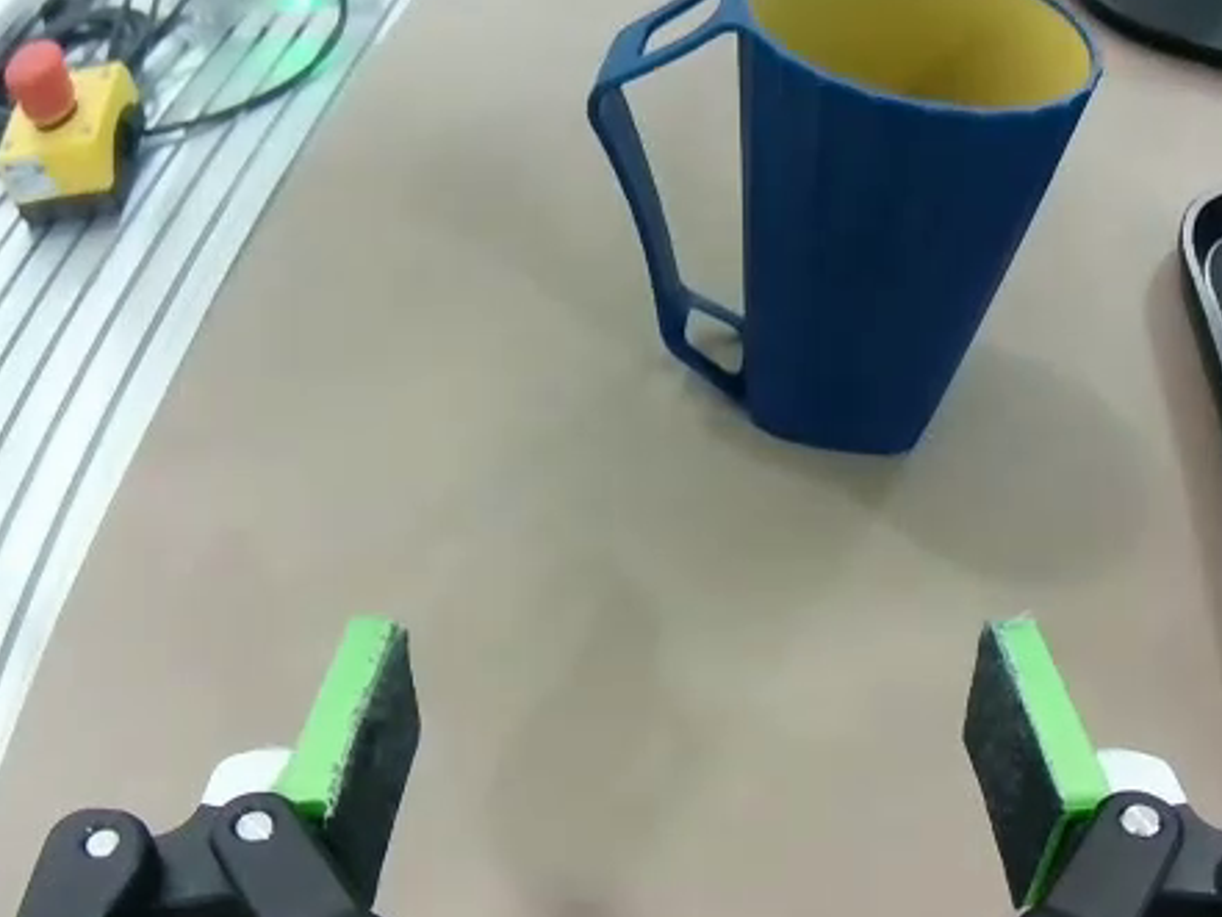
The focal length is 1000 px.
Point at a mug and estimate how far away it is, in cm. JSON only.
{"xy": [893, 200], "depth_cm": 19.2}
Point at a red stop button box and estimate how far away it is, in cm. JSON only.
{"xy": [59, 128], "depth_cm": 48.4}
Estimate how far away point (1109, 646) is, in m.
0.238
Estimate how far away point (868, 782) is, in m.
0.212
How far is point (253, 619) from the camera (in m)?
0.226
